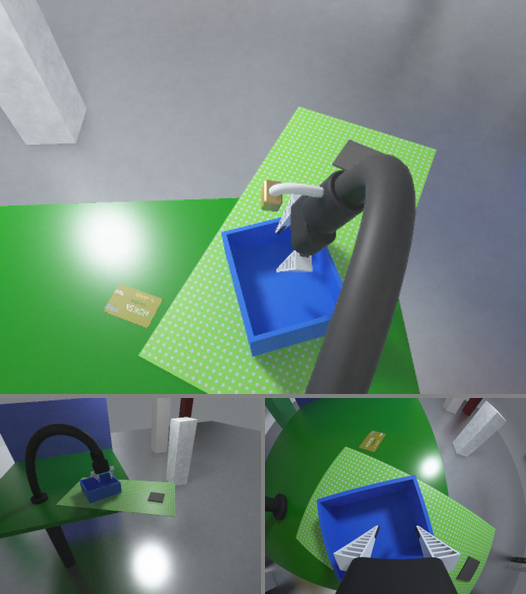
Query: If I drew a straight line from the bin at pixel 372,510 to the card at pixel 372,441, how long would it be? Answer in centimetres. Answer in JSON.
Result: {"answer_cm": 20.8}
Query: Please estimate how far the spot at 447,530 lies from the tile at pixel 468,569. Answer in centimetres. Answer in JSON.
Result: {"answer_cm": 17.8}
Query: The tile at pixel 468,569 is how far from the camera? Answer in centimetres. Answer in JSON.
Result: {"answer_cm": 21.1}
